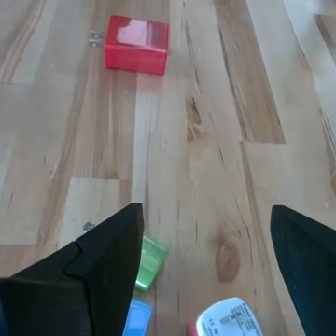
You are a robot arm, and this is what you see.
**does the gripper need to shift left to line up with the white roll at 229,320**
nope

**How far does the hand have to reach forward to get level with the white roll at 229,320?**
0.021 m

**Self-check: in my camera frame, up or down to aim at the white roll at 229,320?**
down

